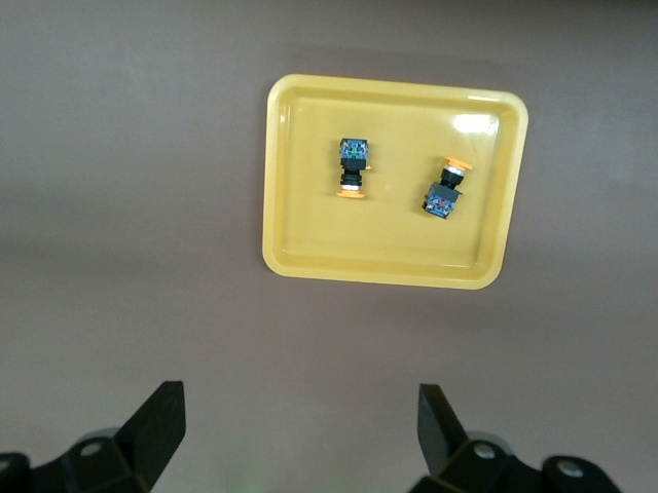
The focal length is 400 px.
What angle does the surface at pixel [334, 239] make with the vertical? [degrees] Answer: 90 degrees.
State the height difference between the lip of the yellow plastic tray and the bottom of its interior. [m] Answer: 0.024 metres.
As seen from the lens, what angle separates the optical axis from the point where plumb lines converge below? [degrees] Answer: 13 degrees.
